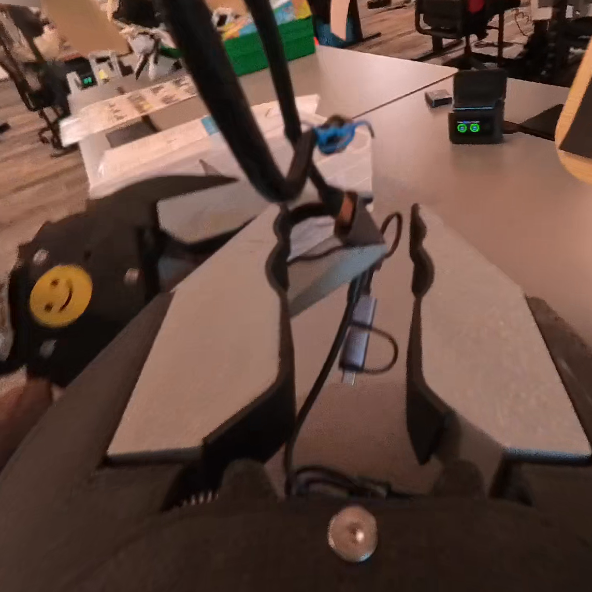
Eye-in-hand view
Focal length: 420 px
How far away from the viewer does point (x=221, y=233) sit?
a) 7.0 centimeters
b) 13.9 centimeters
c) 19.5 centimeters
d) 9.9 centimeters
c)
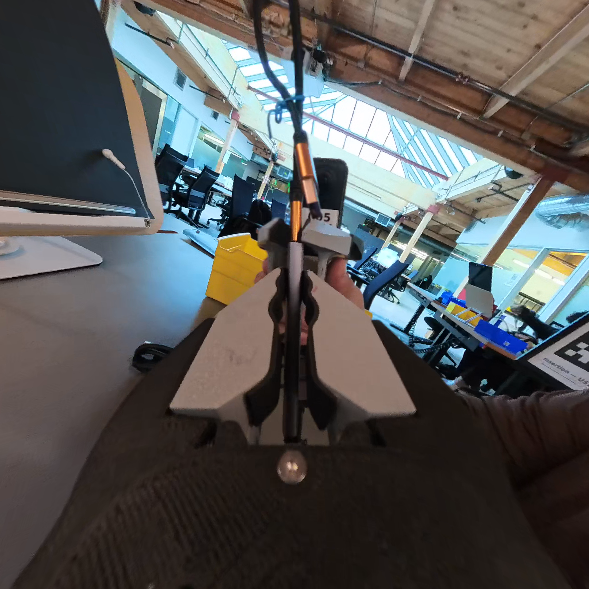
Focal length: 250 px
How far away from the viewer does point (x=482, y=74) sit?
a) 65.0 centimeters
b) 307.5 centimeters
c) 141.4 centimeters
b)
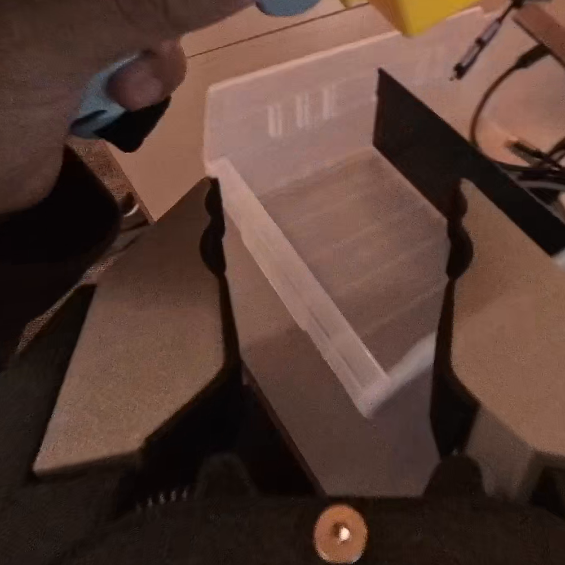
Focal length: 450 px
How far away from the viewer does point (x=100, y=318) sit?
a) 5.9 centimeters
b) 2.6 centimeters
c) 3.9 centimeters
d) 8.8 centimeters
d)
